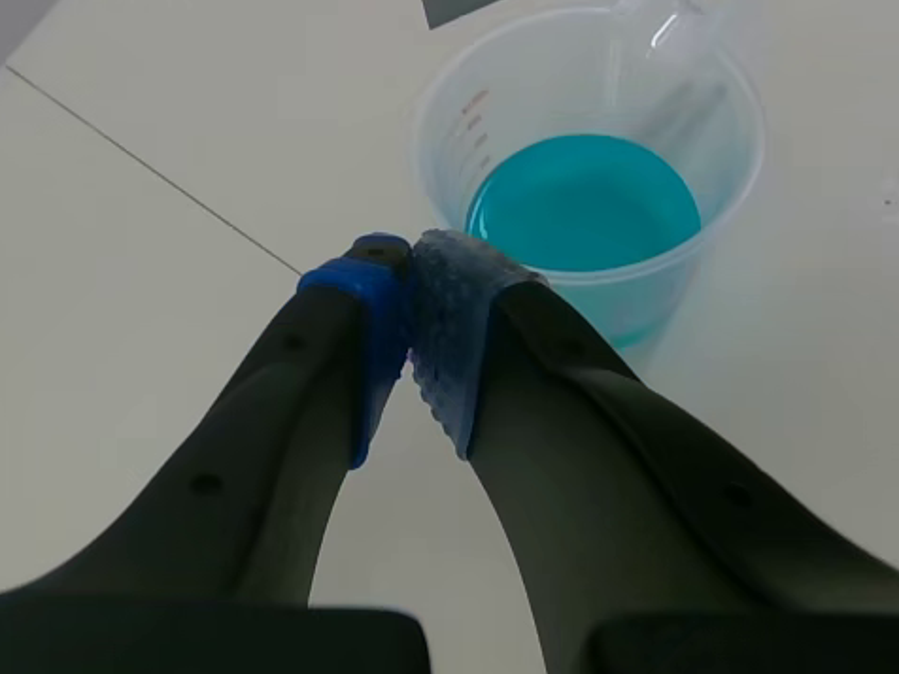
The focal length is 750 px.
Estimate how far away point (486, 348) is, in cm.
8.7
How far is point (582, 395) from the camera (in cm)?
6.9
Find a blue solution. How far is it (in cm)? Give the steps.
Pixel: (575, 202)
Edges: (473, 202), (694, 202)
Size in pixels = 694 - 473 = 221 px
True size ~ 7.7 cm
Distance = focal length * true size / size in pixels = 750 * 7.7 / 221 = 26.1 cm
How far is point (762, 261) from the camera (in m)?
0.27
